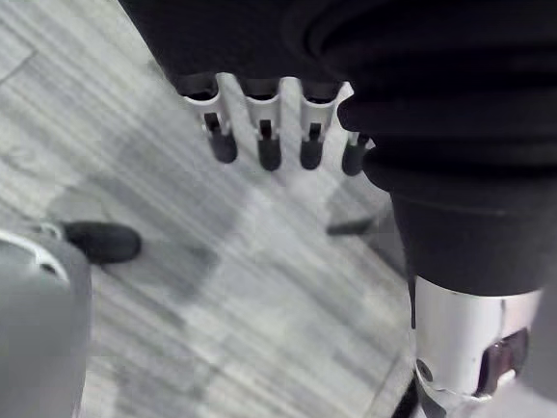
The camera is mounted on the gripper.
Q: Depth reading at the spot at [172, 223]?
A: 21.7 inches or so.
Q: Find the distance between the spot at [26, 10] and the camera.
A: Depth: 20.2 inches.
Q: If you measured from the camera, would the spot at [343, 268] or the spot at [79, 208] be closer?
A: the spot at [79, 208]
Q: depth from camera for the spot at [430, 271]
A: About 2.3 inches from the camera.
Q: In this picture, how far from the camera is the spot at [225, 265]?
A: The spot at [225, 265] sits about 22.5 inches away.
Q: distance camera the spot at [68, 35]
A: It's about 20.8 inches away.
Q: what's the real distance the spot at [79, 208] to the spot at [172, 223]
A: Looks like 5.8 inches.
